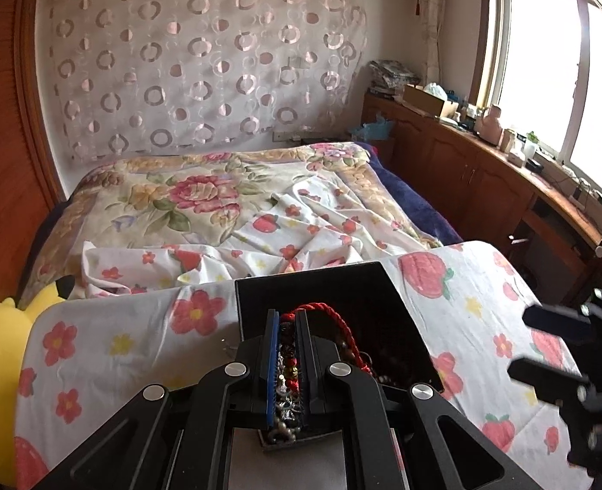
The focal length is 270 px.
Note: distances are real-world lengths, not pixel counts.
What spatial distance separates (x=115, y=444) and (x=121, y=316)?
0.226m

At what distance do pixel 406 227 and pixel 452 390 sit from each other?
726mm

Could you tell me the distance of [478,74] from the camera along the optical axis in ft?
4.051

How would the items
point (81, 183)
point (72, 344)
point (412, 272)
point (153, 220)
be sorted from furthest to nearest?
point (81, 183)
point (153, 220)
point (412, 272)
point (72, 344)

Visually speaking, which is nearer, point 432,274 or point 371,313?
point 371,313

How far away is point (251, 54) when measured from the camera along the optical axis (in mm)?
1437

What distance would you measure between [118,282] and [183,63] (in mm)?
1562

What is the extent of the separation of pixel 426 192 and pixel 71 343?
1.780 meters

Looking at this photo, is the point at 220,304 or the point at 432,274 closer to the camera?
the point at 220,304

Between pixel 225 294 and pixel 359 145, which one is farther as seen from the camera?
pixel 359 145

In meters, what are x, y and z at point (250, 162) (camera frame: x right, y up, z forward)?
(-0.221, 0.363, 1.114)

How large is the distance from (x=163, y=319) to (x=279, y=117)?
6.228 feet

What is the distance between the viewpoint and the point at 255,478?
133mm

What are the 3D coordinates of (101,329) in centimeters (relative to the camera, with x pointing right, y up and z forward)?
(-20.2, -8.5, 20.3)

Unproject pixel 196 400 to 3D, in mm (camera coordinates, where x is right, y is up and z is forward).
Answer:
(-29, -44, 62)

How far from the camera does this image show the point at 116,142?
145.9 cm

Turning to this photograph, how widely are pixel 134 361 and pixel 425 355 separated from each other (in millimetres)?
244

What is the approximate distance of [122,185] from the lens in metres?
0.852

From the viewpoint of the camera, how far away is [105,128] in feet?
4.434

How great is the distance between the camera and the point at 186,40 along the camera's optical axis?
1.210m

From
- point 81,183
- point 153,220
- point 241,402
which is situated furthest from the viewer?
point 81,183

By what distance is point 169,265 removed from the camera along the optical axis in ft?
1.816

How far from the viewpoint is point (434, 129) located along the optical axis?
53.99 inches
